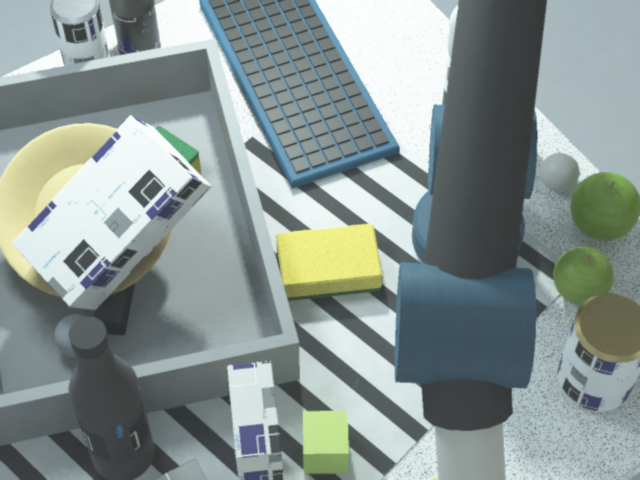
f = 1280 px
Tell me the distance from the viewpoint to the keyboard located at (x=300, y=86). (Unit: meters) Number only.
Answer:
1.46
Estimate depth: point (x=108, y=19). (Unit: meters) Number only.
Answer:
2.53
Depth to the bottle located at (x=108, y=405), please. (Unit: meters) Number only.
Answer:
1.09
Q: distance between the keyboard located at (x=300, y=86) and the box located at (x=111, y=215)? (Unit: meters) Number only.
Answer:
0.34
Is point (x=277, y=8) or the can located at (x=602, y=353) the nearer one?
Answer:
can located at (x=602, y=353)
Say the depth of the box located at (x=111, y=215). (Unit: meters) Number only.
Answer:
1.22
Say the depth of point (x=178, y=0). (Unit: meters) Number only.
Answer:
1.56
